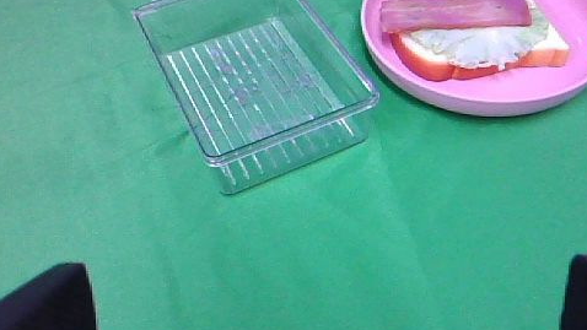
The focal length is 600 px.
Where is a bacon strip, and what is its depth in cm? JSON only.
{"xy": [483, 9], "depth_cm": 51.8}
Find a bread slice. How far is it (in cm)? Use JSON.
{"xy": [431, 65], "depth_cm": 49.7}
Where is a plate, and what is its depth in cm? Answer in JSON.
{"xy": [513, 92], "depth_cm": 49.3}
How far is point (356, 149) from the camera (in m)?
0.465
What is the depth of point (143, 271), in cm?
40.1
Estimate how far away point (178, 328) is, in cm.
37.6
